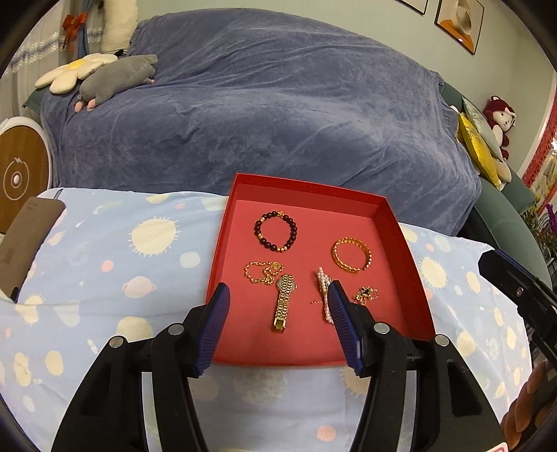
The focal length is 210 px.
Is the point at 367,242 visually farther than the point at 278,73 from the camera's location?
No

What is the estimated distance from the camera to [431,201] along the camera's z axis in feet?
2.557

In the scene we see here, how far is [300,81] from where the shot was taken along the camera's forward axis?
81.5 cm

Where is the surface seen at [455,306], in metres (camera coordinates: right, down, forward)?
(0.297, 0.124, 0.259)

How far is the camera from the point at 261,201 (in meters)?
0.326

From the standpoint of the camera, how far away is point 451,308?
0.843ft

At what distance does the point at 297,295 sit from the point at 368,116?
2.979 ft

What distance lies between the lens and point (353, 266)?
280mm

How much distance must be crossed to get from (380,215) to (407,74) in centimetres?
126.7

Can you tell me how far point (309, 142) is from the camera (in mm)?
657

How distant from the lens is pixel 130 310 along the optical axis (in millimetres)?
182

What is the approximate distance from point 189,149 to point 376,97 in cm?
93.3

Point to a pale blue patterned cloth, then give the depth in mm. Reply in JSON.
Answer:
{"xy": [122, 261], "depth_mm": 216}

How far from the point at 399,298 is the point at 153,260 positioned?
323mm

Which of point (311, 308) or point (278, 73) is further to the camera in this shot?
point (278, 73)

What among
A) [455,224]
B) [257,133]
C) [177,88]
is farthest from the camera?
[455,224]

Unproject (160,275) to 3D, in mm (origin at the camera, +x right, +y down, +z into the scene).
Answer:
(-138, 48, 219)

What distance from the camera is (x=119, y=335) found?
0.161m

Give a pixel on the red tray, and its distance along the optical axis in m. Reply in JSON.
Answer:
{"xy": [400, 243], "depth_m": 0.268}
